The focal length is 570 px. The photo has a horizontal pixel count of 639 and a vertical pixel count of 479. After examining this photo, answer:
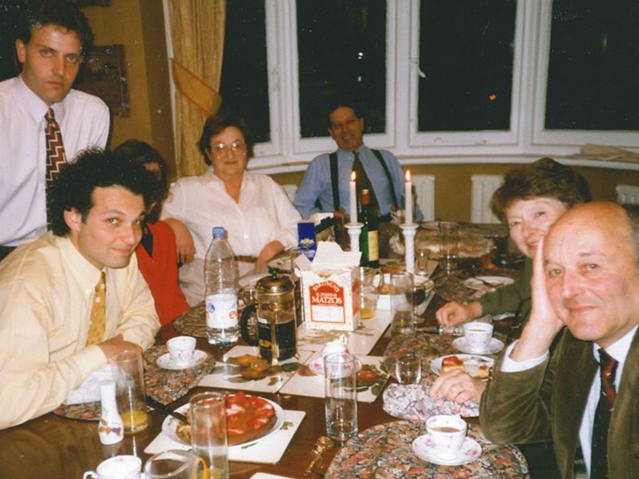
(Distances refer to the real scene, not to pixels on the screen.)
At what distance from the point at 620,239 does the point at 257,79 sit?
4.25 m

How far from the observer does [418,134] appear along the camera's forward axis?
5.32 meters

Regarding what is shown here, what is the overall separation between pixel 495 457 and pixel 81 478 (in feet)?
2.71

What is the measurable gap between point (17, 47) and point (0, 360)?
1.70 meters

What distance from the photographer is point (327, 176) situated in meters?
4.40

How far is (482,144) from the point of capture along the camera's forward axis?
17.0ft

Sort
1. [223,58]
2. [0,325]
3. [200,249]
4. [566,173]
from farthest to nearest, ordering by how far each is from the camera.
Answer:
[223,58]
[200,249]
[566,173]
[0,325]

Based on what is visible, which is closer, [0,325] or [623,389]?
[623,389]

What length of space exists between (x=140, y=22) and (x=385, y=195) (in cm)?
212

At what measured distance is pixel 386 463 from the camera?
1.14 m

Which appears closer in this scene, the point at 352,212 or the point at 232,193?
the point at 352,212

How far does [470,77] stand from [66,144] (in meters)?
3.74

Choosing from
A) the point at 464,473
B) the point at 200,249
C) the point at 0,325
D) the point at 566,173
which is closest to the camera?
the point at 464,473

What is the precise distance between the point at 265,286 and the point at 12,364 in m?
0.68

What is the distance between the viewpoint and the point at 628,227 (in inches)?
48.3

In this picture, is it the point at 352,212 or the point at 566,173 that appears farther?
the point at 352,212

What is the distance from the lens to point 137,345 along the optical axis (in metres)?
1.58

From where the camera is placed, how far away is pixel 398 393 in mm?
1412

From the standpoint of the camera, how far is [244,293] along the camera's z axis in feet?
7.23

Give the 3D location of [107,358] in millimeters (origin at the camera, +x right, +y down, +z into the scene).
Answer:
(-561, 316, 1508)

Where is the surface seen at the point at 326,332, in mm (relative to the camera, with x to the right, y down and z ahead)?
(22, 305, 1879)

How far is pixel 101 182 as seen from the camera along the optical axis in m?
1.77

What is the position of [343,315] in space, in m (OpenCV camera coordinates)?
(0.08, 0.25, 1.88)
